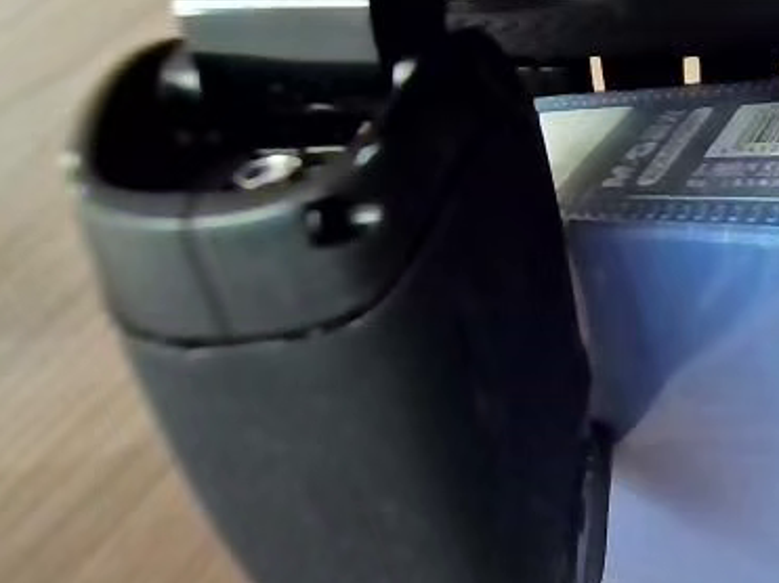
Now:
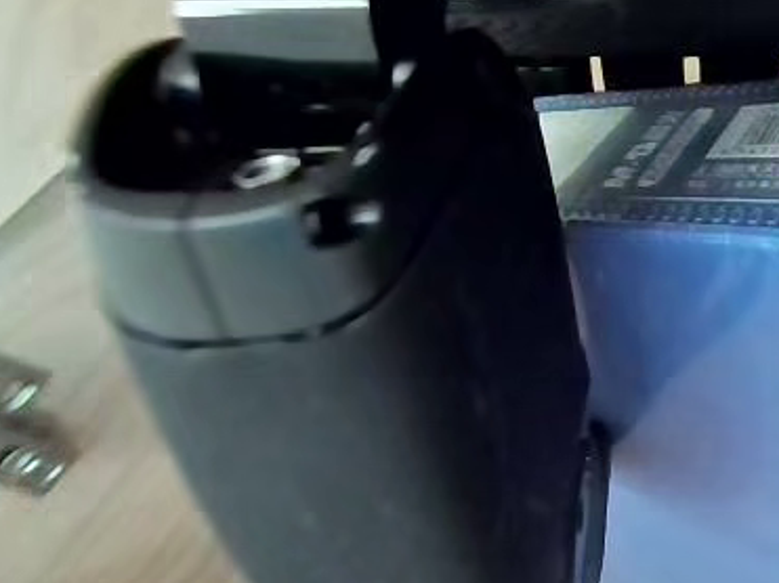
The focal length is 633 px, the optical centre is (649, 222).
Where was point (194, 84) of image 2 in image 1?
on the gripper
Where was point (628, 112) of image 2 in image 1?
moved
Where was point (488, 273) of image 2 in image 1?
on the gripper
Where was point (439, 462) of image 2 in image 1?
on the gripper
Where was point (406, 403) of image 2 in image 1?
on the gripper
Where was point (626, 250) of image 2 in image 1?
moved
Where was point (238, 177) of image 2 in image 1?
on the gripper
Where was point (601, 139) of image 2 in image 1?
moved
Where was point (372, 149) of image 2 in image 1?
on the gripper
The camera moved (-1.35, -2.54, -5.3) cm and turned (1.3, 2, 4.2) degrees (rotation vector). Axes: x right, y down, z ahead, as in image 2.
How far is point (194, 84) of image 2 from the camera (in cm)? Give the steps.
Same point in image 1: it moves with the camera, so can't triangulate
Estimated depth ≈ 6.0 cm
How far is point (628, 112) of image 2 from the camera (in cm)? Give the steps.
Same point in image 1: it moved, so can't triangulate
Estimated depth ≈ 10.1 cm
